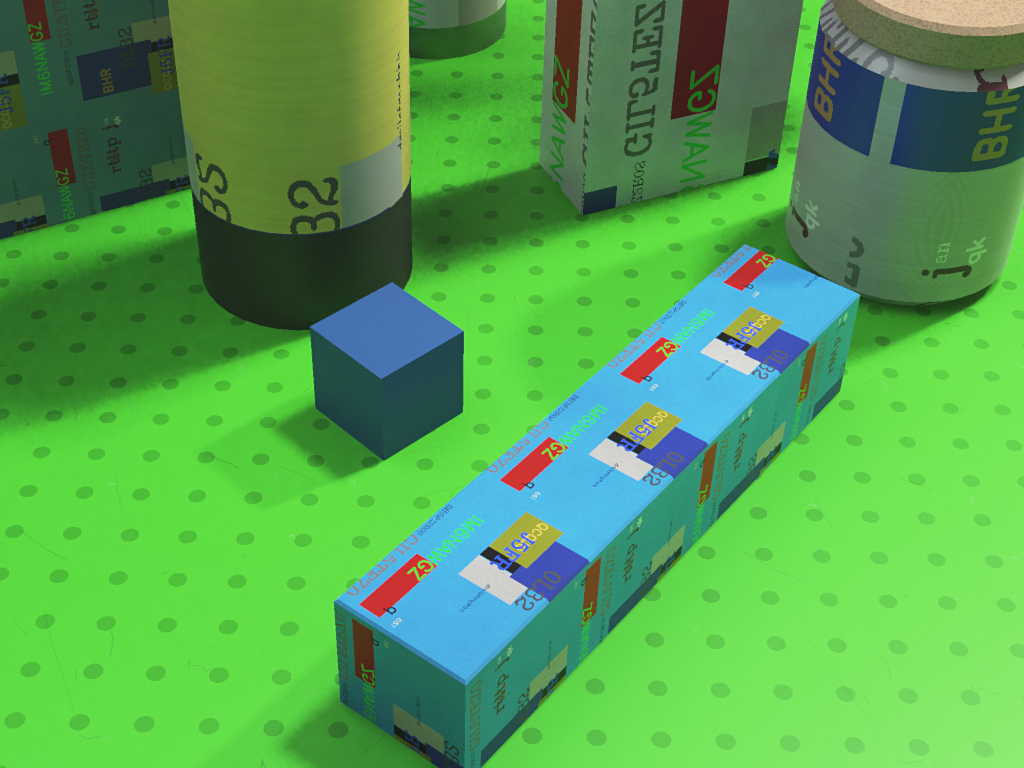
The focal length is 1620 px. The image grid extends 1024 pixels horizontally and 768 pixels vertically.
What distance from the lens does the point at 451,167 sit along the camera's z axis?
2.097 feet

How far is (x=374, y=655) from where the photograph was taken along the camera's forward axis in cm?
41.4

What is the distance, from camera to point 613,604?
0.452 metres

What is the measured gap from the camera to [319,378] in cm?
51.8

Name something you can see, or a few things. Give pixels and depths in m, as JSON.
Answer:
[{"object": "box", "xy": [588, 511], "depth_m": 0.438}]

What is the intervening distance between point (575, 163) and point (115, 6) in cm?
17.5

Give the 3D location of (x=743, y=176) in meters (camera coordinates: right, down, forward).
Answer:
(0.091, -0.082, 0.640)

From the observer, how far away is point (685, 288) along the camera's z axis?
0.584m

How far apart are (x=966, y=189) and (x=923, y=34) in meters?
0.059

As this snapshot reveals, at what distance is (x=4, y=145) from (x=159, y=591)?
0.194 meters

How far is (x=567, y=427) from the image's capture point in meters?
0.463

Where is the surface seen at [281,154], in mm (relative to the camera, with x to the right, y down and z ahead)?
(-73, -73, 513)

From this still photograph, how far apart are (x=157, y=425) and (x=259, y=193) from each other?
0.082m

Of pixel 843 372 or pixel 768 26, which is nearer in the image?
pixel 843 372

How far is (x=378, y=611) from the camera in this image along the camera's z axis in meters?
0.409

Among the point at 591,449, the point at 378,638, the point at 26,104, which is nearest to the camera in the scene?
the point at 378,638

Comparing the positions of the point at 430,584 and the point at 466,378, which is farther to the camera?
the point at 466,378

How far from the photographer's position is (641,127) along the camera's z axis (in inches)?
23.65
